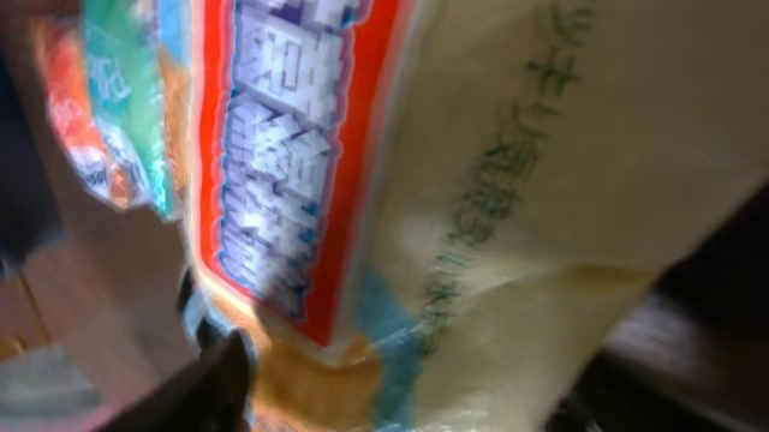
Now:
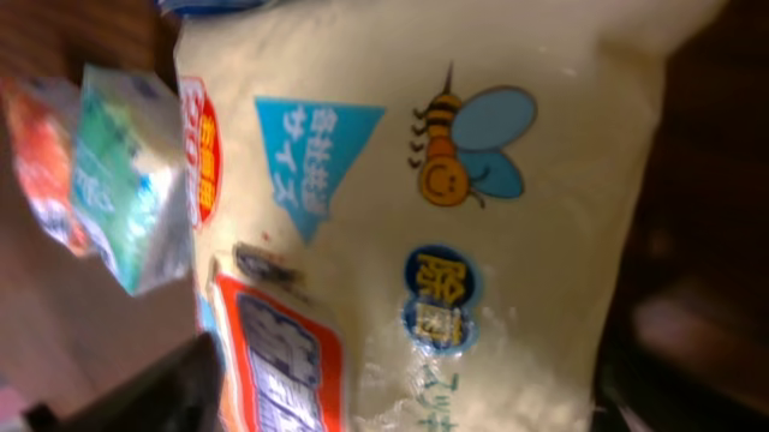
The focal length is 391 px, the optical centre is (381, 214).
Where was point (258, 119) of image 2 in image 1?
out of view
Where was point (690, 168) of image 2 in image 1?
out of view
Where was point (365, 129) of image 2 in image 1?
out of view
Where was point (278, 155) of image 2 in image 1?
out of view
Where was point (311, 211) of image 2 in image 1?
out of view
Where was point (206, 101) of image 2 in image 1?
out of view
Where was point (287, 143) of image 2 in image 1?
out of view
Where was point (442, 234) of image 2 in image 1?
out of view
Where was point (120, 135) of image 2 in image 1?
out of view
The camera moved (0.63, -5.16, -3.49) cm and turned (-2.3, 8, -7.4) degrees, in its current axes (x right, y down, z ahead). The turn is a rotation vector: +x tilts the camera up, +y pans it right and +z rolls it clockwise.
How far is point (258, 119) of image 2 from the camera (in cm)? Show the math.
In image 1: out of view, so can't triangulate
Depth by eye ≈ 7.7 cm
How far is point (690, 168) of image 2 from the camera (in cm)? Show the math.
In image 1: out of view, so can't triangulate
Depth by eye ≈ 7.3 cm
